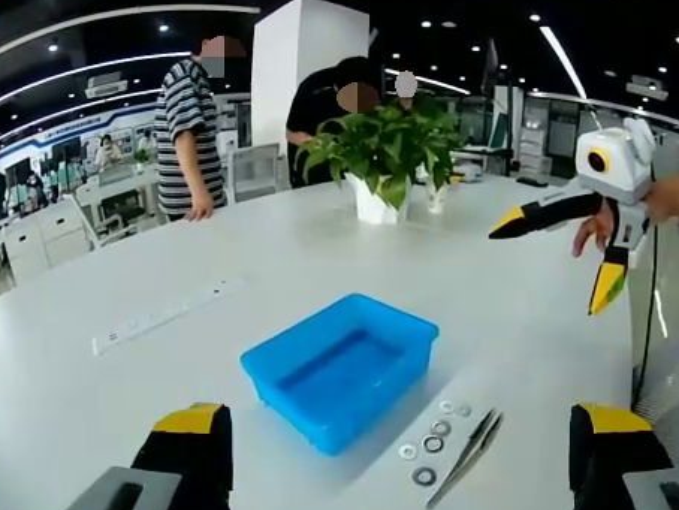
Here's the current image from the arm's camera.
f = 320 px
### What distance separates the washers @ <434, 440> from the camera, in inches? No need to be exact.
That's 9 in.

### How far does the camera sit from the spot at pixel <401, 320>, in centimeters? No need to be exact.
I'd estimate 33 cm.

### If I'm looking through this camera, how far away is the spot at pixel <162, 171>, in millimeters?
Approximately 1059 mm.

